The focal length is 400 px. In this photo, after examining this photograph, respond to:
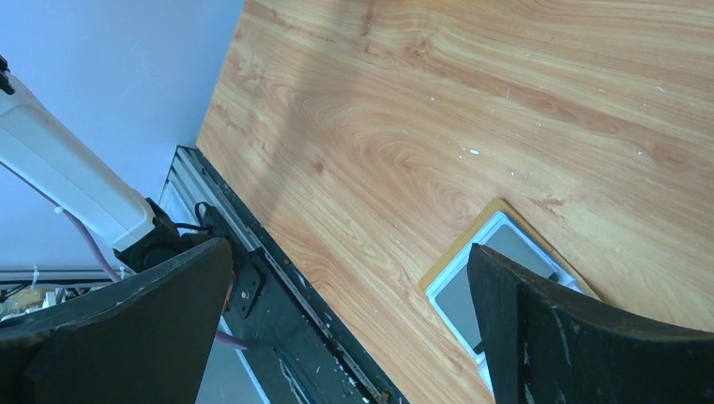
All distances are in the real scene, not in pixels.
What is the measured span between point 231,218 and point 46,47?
14.66 inches

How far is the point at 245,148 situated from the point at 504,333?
54.5cm

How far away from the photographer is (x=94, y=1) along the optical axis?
0.598m

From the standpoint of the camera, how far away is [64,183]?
39.2 centimetres

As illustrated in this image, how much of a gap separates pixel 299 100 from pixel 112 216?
253mm

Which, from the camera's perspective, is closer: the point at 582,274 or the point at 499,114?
the point at 582,274

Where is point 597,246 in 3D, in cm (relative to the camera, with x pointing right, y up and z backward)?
(15.6, -2.9, -25.7)

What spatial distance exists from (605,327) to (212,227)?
0.616m

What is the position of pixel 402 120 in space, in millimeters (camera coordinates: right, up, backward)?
(44, 79, -389)

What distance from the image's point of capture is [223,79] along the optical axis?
0.681 meters

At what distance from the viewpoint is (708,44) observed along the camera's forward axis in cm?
22.9

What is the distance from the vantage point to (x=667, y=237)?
0.231 metres

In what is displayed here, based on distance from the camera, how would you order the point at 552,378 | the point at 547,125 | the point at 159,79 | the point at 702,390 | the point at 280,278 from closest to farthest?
the point at 702,390 < the point at 552,378 < the point at 547,125 < the point at 280,278 < the point at 159,79

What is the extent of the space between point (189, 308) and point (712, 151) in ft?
0.909

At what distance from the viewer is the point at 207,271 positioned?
0.130 metres

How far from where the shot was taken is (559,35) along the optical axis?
0.953 feet

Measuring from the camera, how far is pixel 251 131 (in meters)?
0.594

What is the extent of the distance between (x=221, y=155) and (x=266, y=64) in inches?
6.60

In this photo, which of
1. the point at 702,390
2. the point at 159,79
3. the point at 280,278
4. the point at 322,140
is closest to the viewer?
the point at 702,390

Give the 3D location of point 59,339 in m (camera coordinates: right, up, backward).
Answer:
(-0.050, -0.023, -0.068)

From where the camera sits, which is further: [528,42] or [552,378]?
[528,42]

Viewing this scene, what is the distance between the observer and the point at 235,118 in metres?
0.635

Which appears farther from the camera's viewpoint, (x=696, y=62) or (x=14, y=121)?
(x=14, y=121)
